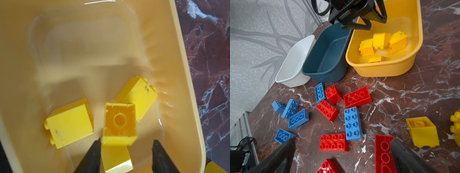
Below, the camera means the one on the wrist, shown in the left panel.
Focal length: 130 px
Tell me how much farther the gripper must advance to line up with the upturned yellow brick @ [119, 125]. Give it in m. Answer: 0.037 m
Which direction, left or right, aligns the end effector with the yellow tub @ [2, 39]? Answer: Left
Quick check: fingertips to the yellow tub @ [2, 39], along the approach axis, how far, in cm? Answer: 4.8 cm
